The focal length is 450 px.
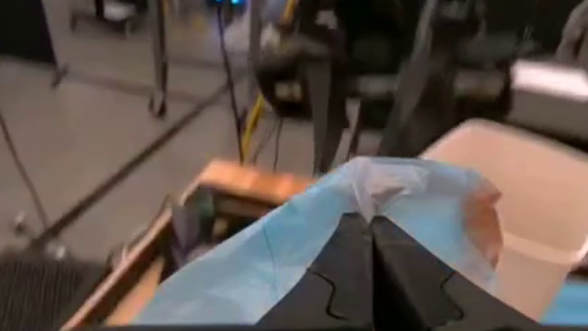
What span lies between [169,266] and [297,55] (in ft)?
1.59

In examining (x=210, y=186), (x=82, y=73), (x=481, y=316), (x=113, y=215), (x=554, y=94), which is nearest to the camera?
(x=481, y=316)

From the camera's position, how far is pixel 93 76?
3.30m

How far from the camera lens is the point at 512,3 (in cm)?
207.6

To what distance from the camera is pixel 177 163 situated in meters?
2.46

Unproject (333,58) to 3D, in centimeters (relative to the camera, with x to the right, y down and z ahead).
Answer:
(2.8, -7.5, 31.3)

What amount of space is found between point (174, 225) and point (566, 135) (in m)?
0.82

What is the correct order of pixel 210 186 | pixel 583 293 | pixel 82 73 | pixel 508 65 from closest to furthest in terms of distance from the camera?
pixel 508 65, pixel 583 293, pixel 210 186, pixel 82 73

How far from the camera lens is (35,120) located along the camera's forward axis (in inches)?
108.40

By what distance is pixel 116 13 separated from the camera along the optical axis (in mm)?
3705

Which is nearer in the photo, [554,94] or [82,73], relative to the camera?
[554,94]

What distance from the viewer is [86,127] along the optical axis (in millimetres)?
2716

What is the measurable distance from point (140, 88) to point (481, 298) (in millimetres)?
3343

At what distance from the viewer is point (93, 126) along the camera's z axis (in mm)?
2740

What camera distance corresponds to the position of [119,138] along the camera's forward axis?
2.63m

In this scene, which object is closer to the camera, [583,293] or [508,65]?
[508,65]

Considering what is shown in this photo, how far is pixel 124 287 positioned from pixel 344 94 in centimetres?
50.6

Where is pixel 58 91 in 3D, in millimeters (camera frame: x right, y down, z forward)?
(-1567, -495, 3112)

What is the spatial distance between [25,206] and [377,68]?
7.165 ft

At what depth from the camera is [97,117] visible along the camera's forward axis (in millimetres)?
2825

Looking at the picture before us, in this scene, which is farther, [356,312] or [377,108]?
[377,108]

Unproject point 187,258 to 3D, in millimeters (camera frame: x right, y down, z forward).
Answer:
(-165, 145, 714)

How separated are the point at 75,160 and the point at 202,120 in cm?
77.5
